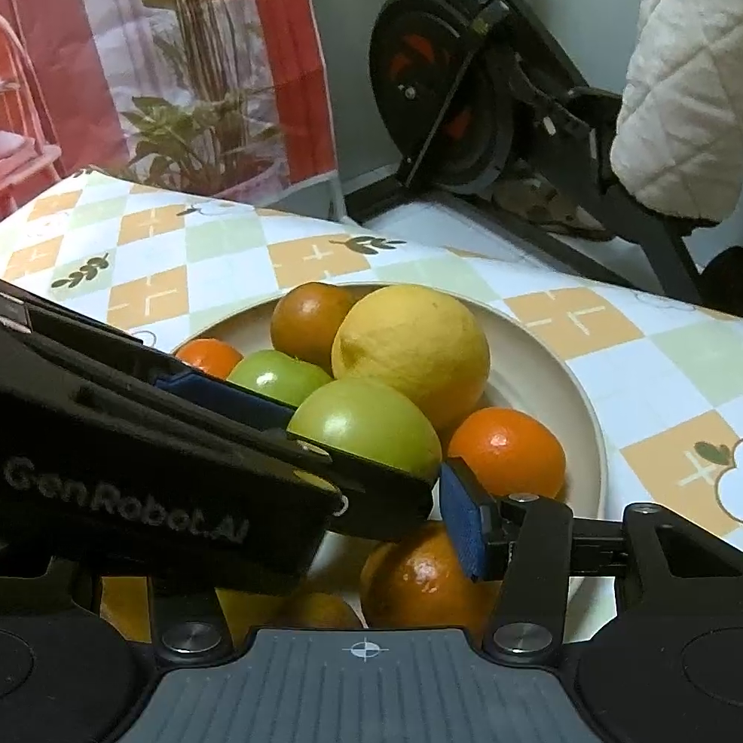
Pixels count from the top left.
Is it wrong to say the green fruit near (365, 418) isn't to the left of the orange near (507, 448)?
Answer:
yes
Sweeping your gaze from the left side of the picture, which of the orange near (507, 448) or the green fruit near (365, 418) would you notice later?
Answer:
the orange
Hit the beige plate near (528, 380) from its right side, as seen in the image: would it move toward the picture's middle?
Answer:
yes
